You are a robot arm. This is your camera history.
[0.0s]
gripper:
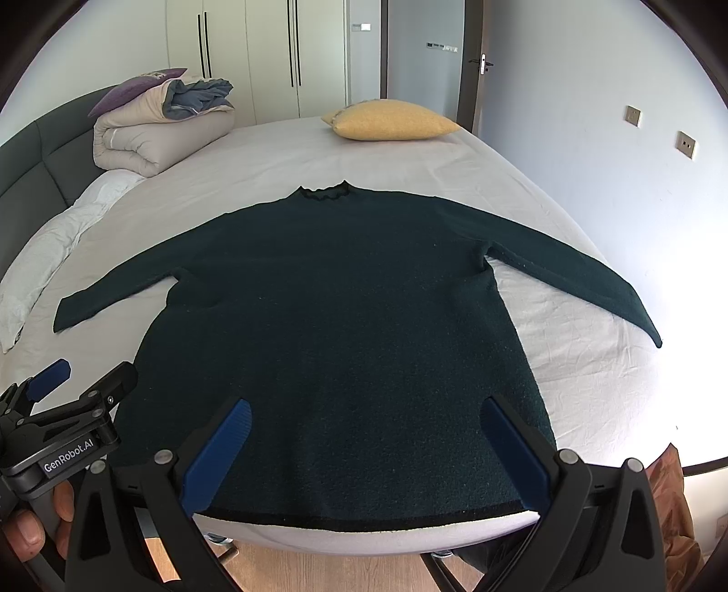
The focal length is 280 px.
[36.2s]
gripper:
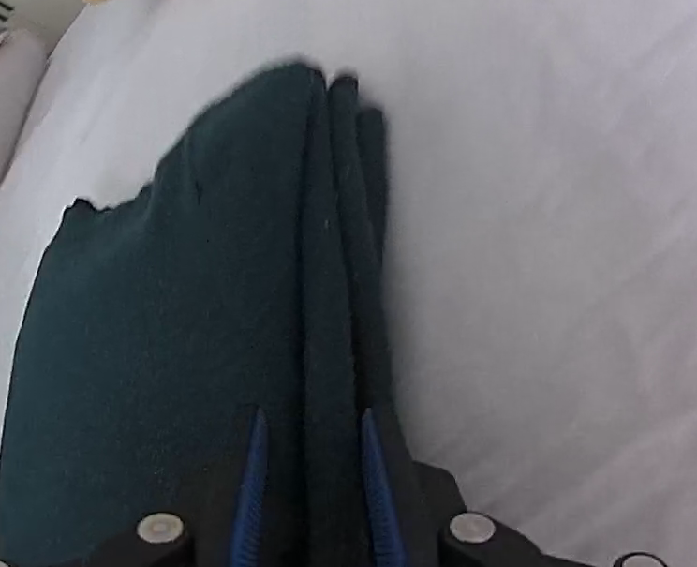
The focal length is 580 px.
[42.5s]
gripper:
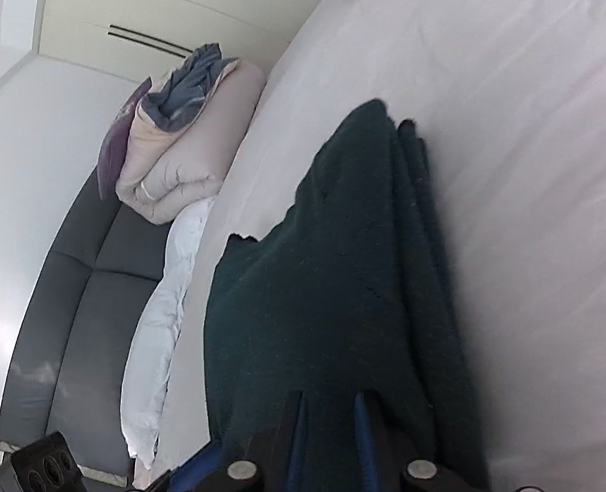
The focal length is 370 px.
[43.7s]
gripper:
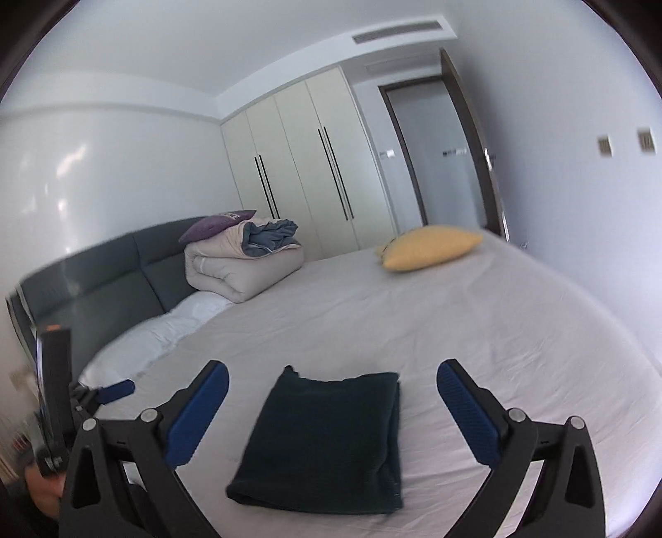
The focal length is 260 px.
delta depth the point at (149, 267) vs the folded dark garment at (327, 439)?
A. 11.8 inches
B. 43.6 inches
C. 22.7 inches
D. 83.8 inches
B
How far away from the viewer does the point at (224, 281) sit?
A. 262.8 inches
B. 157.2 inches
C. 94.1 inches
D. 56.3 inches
D
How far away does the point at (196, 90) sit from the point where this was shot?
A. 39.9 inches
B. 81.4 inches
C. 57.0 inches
B
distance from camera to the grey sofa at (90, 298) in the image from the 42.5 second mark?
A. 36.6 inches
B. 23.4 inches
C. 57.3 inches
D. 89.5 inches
C
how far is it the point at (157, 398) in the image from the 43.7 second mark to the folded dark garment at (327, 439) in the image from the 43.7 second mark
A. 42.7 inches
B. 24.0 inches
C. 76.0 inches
B
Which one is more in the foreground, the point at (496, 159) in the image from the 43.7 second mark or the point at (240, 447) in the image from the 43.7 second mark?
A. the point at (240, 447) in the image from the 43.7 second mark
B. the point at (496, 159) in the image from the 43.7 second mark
A
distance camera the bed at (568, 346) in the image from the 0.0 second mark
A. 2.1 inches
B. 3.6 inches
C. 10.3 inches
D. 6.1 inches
C
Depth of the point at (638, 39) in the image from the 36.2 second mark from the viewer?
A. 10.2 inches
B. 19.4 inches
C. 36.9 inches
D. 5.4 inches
D
